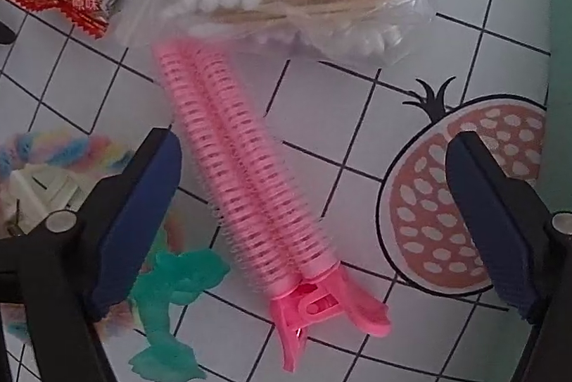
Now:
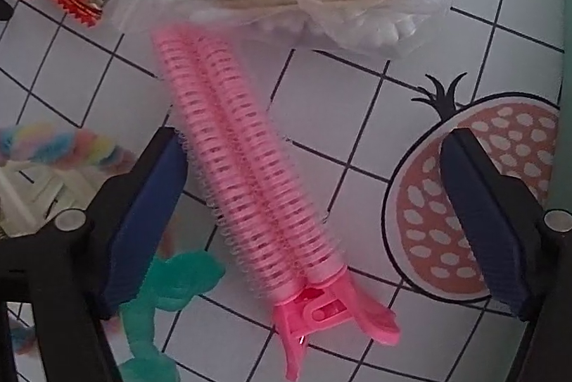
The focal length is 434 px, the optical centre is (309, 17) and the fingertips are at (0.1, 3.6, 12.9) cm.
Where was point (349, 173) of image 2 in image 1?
[344, 174]
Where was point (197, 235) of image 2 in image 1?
[202, 233]
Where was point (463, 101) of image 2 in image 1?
[452, 104]
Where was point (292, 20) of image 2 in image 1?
[283, 32]
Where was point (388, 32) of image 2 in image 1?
[375, 43]
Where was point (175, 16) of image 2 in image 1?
[175, 31]
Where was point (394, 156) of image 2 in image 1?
[386, 157]
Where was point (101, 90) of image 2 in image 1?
[109, 99]
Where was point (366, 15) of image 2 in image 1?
[354, 27]
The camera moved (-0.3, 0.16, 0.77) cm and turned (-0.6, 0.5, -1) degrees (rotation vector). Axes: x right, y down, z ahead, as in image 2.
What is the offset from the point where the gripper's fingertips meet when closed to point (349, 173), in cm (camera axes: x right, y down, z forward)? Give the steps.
Match in image 1: (344, 174)
Lens distortion: small
With the camera's turn undone = (344, 174) rotated by (0.6, -0.5, 1) degrees = (337, 169)
Parallax in x = 337 - 349 = -12 px
Pixels from centre = 337 - 309 = 28 px
Depth = (focal length * move right - pixels from centre * move ahead) / parallax = (434 * (-0.3) - 28 * 0.77) / (-12) = (-130.2 - 21.56) / (-12) = -151.76 / (-12) = 12.6 cm
Right of the camera ≈ 1.2 cm
Down from the camera ≈ 4.8 cm
From the fingertips = (right, down, depth) - fingertips = (1.2, 4.8, 12.6) - (0.1, 3.6, 12.9) = (1.1, 1.2, -0.3) cm
Between the fingers? maybe
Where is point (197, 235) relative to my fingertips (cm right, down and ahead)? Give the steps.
Match in image 1: (202, 233)
Lens distortion: too large to triangulate
Depth ≈ 11.8 cm
Right of the camera ≈ -3.4 cm
Down from the camera ≈ 6.7 cm
From the fingertips = (right, down, depth) - fingertips = (-3.4, 6.7, 11.8) - (0.1, 3.6, 12.9) = (-3.5, 3.1, -1.1) cm
Between the fingers? no
